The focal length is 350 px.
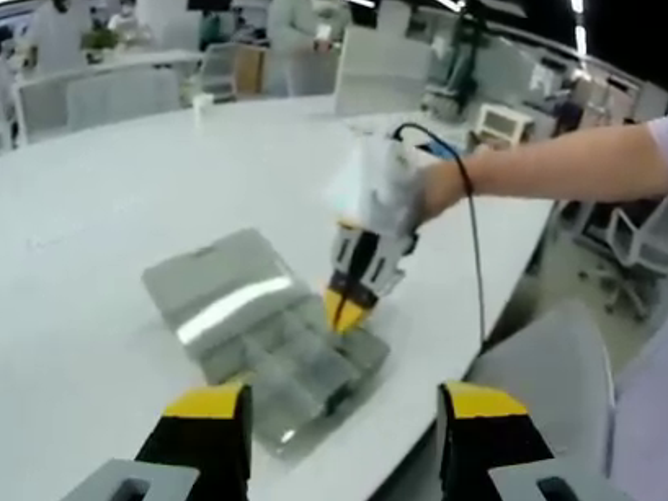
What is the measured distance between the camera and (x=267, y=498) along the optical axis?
244 millimetres

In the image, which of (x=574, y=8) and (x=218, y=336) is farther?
(x=574, y=8)

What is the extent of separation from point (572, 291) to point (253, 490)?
2.38m

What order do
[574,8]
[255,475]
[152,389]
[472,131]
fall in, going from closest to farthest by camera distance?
[255,475]
[152,389]
[472,131]
[574,8]

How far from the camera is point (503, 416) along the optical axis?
3.14 inches

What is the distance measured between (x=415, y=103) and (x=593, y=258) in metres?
2.09

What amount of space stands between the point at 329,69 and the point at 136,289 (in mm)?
1513

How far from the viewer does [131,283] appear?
0.42 metres

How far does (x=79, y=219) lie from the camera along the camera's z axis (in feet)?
1.66

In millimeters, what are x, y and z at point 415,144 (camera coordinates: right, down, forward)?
(287, -372, 1159)

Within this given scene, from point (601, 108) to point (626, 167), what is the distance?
5.47 metres

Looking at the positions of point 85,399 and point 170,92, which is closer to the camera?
point 85,399

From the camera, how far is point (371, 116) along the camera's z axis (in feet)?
4.55

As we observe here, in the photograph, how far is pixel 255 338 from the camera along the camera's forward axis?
1.109ft

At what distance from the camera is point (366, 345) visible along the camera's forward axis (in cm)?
35.3

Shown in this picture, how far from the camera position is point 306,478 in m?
0.27

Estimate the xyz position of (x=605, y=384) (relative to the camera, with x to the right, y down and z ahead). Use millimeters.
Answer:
(219, 112, 202)

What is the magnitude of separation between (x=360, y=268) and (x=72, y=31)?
8.081ft

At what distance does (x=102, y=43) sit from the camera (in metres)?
2.19

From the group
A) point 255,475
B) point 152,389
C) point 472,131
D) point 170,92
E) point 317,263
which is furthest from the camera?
point 472,131

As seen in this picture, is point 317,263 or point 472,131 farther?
point 472,131

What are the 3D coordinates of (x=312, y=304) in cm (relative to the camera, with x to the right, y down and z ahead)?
(-2.4, 6.1, 39.0)

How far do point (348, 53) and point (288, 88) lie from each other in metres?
0.49
